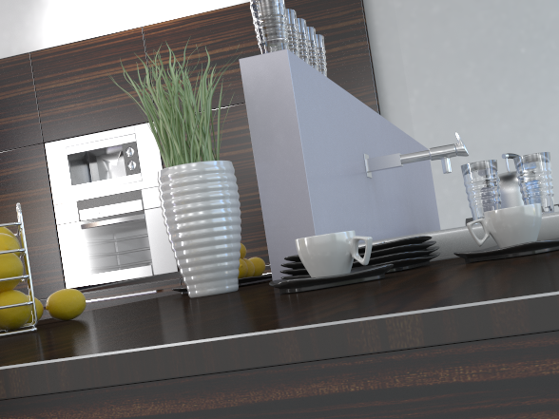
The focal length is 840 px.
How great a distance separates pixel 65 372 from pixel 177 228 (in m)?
1.04

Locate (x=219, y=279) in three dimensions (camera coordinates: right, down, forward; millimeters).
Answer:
(-111, 131, 1575)

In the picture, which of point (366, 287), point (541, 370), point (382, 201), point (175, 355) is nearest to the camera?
point (541, 370)

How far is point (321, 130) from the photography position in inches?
71.1

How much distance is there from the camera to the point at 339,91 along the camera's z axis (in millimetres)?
2059

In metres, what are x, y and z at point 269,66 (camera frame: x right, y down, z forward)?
(-0.02, -0.28, 1.65)

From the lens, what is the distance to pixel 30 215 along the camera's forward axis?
18.5 feet

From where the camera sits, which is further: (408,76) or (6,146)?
(6,146)

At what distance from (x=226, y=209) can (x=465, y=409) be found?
113 centimetres

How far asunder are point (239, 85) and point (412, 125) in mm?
1092

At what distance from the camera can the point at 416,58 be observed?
4965mm

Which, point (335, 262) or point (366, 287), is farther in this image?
point (335, 262)

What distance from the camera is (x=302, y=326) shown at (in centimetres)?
49

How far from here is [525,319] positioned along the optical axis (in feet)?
1.49

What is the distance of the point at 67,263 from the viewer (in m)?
5.55

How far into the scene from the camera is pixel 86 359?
1.75ft

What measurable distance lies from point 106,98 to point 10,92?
0.68 m

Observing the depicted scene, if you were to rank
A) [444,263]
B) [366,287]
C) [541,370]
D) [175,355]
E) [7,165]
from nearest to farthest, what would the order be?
[541,370] → [175,355] → [366,287] → [444,263] → [7,165]

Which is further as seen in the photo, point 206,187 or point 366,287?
point 206,187

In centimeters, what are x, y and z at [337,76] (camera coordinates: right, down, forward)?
(34, -79, 504)

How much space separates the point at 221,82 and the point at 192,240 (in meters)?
3.79

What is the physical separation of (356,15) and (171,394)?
4.70 m

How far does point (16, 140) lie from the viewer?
567 centimetres
